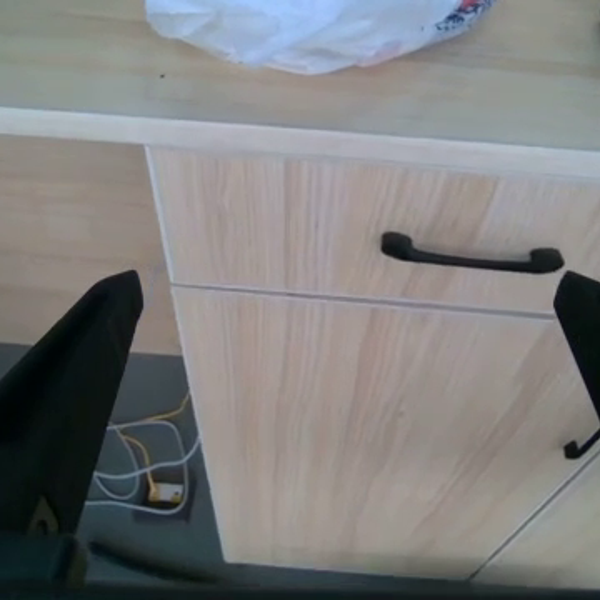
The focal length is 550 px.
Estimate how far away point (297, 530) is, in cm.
82.1
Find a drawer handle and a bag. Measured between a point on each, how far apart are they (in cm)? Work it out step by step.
Drawer handle: pixel (544, 260), depth ≈ 37.2 cm
Bag: pixel (300, 35), depth ≈ 32.7 cm
Difference in the image plane ≈ 20.9 cm
Depth difference = 37.2 − 32.7 = 4.5 cm
Distance = √(difference in the image plane² + depth difference²) = √(20.9² + 4.5²) = 21.4 cm
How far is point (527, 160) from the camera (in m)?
0.31
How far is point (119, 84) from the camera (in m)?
0.34
